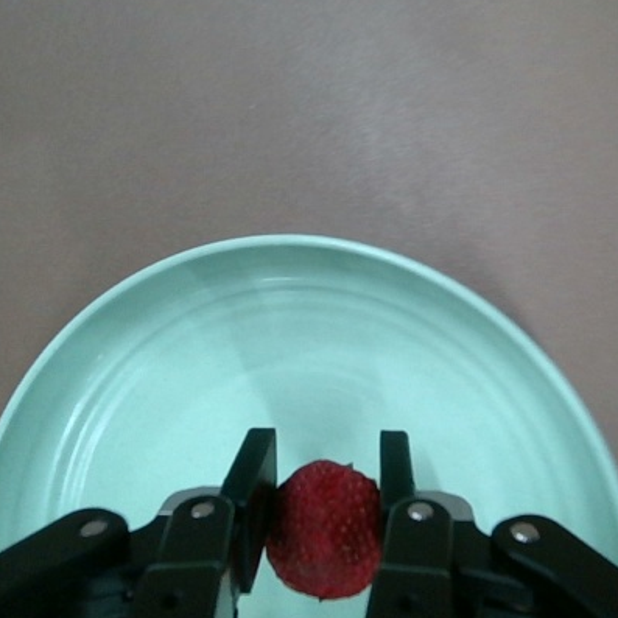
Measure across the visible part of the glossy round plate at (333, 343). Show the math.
Physical size ~ 17.3 cm
Edges: (11, 398), (584, 409)
Size in the image = sqrt((584 - 11)**2 + (409 - 398)**2) = 573 px
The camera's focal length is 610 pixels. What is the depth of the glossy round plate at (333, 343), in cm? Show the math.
Depth = focal length * physical size / size in the image = 610 * 17.3 / 573 = 18.4 cm
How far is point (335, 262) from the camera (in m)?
0.18
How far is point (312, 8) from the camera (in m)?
0.21
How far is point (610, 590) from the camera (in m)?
0.09
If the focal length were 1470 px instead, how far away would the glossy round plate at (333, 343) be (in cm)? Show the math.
Depth = focal length * physical size / size in the image = 1470 * 17.3 / 573 = 44.4 cm
